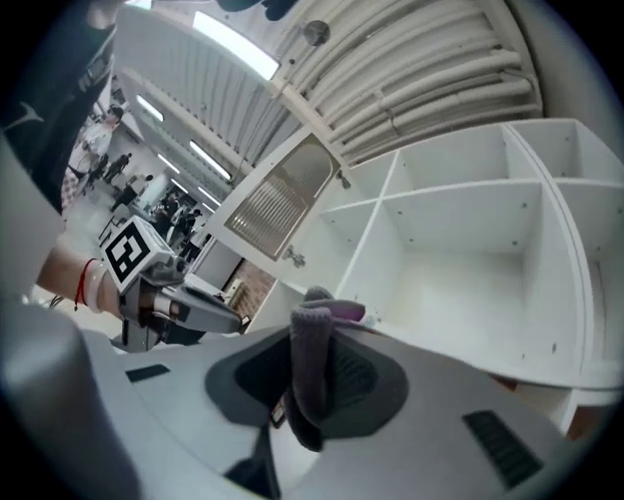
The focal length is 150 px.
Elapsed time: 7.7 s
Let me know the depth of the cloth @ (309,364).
87 millimeters

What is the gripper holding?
A soft greyish-purple fabric item

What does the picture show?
A fisheye view from a gripper holding a soft greyish-purple item in front of an open white cabinet, with people in a large room behind.

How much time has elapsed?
7.7 s

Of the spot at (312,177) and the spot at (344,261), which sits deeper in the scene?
The spot at (344,261)

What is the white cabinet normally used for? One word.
Storage

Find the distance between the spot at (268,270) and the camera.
500 millimeters

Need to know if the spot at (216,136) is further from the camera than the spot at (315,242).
Yes

